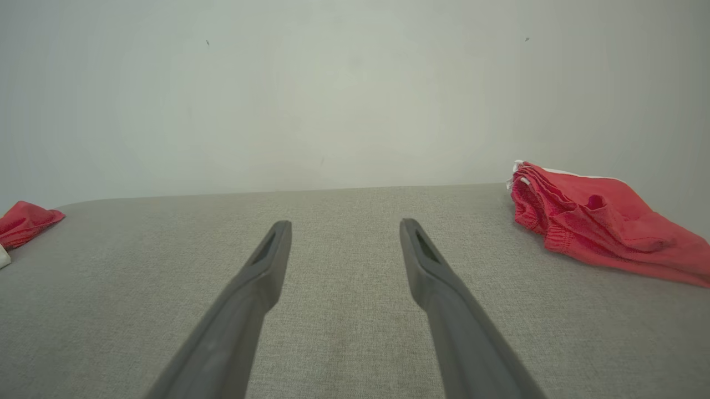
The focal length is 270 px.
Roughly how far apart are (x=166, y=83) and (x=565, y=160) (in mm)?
826

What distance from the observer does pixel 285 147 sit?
0.58 metres

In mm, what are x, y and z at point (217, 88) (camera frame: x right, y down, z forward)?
(-275, -261, 536)

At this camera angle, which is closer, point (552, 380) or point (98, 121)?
point (552, 380)

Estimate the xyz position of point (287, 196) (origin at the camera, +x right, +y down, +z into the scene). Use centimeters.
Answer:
(-10.8, -3.7, 43.4)

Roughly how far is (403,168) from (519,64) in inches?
10.72

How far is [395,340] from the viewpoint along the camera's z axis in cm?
20.0

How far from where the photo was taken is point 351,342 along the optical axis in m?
0.20

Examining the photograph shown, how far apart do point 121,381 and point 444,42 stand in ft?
1.98

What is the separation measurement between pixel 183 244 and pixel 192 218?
7.3 centimetres

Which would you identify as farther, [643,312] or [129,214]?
[129,214]

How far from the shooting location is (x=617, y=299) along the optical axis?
0.21m

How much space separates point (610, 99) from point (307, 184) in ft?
2.00

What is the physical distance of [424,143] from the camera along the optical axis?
0.55 m

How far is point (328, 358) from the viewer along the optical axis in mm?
193

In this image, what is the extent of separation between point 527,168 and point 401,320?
246 millimetres

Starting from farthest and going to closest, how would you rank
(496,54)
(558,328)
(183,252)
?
(496,54) > (183,252) > (558,328)

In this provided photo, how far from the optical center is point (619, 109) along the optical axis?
1.573ft

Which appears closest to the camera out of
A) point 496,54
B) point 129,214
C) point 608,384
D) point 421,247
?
point 421,247

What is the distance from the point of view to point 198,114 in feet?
1.85

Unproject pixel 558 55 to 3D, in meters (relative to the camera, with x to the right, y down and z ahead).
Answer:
(0.353, -0.282, 0.452)

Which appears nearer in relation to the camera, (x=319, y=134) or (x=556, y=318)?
(x=556, y=318)

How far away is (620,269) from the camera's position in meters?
0.24
